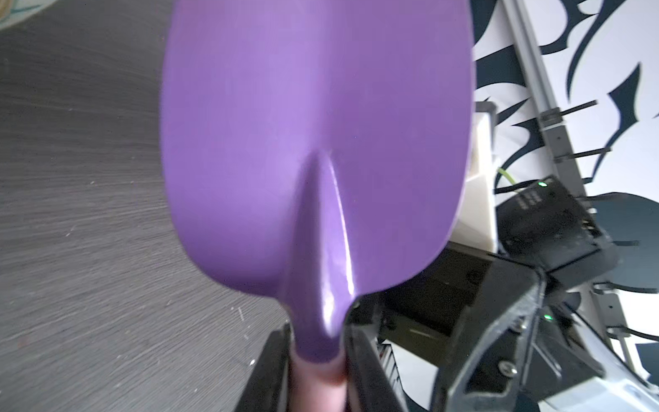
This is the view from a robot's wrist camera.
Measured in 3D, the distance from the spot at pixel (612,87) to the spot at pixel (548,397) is 55.7 centimeters.
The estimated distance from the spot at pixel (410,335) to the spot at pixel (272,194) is 15.3 centimeters.
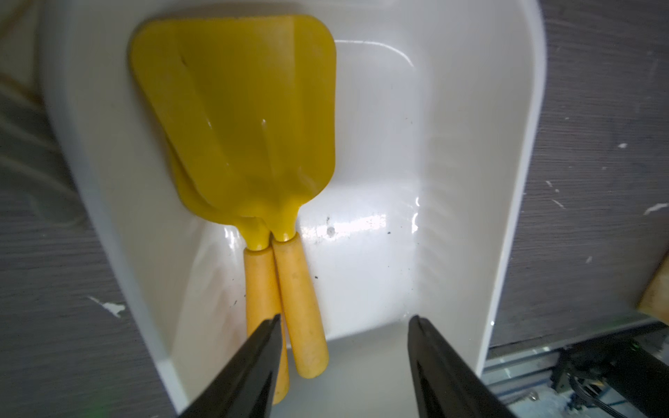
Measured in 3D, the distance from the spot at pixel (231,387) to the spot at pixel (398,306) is 16.1 centimeters.
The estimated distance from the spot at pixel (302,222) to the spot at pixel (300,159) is 5.1 centimeters.
